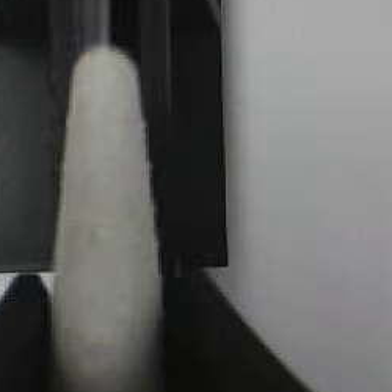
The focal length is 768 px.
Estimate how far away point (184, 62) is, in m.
0.245
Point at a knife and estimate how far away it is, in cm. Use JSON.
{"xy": [104, 220], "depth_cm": 11.1}
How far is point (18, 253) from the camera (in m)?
0.244
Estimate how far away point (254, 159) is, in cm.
25.3
